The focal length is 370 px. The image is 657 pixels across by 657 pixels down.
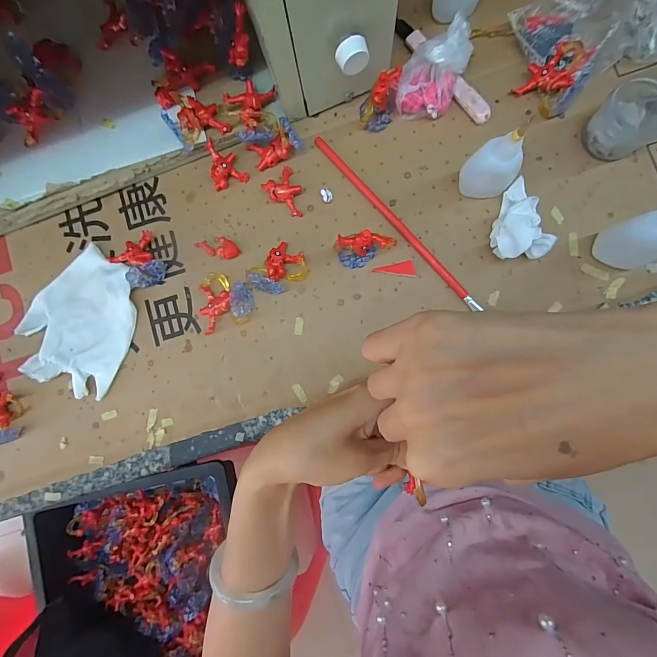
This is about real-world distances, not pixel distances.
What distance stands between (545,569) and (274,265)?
320 millimetres

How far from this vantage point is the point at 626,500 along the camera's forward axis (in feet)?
4.531

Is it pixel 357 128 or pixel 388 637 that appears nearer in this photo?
pixel 388 637

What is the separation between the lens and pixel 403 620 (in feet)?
0.853

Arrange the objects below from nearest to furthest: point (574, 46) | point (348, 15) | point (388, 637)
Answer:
point (388, 637) < point (348, 15) < point (574, 46)

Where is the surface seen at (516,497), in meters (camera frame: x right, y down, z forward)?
(0.182, 0.164, 0.359)

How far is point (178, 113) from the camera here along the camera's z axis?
337mm

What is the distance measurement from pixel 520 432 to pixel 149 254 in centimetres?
35.7

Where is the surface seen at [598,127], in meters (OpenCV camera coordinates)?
(0.244, -0.182, 0.332)

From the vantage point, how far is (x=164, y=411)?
1.201 feet

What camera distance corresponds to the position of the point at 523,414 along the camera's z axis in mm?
130

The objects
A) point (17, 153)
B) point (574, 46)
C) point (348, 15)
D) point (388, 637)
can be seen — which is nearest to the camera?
point (388, 637)

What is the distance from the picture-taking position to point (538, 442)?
0.424 feet

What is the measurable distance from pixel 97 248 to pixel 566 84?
0.478 metres

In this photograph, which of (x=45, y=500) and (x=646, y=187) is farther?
(x=45, y=500)

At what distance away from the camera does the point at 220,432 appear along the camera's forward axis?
368mm

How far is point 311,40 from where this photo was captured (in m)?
0.290

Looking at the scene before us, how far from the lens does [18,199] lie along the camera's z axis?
37.0cm

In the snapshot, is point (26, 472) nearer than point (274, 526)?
No

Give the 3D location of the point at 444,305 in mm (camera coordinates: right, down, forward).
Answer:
(110, -22, 347)

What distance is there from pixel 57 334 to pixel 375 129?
1.252 ft

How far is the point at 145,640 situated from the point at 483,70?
85.8cm

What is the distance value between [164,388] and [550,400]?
0.341 metres
